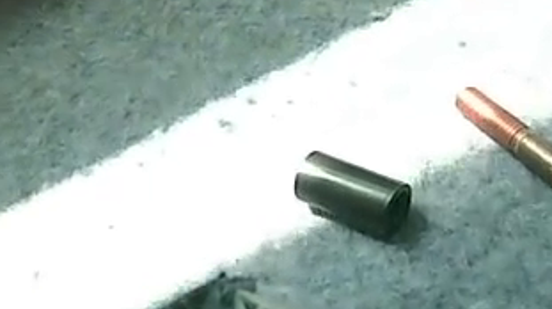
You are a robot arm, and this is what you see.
The overall length of the loose sleeve seen at x=352, y=192 works out to 1.5 inches.
The breadth of the loose sleeve seen at x=352, y=192 is about 0.7 inches.
